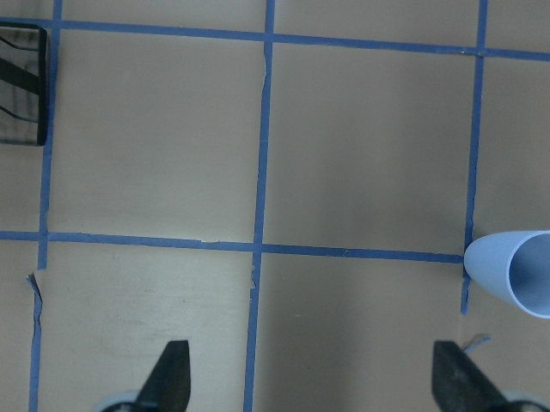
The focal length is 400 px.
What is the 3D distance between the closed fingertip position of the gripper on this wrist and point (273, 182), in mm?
308

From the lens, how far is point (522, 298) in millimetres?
408

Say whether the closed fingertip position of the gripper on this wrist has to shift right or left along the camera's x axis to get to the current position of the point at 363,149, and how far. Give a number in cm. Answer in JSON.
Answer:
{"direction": "right", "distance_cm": 8.7}

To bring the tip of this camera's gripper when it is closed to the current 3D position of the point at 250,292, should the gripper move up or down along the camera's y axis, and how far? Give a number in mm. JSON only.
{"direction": "down", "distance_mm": 39}

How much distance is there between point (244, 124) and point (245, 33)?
10.4 centimetres

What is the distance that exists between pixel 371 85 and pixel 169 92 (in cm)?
23.1

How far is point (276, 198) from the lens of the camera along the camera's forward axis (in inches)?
17.94

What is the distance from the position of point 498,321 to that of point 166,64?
1.584 ft

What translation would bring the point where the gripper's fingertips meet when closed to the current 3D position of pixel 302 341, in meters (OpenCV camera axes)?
(0.016, 0.096, 0.296)

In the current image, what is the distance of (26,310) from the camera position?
17.71 inches

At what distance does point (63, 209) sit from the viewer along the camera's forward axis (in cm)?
45.1

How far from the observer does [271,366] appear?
0.455 meters

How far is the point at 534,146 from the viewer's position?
0.461 meters

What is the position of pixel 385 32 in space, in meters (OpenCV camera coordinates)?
(0.124, -0.202, 0.458)

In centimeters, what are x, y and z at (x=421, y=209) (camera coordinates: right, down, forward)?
(16.6, 0.3, 45.8)

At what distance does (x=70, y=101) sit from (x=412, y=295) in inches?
17.62

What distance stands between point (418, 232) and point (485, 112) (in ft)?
0.525

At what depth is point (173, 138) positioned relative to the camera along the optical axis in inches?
17.86

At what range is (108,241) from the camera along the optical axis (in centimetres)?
45.2

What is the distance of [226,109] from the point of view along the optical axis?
0.455 m

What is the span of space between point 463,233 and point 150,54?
1.353 ft

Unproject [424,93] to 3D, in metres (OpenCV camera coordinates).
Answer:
(0.169, -0.132, 0.459)
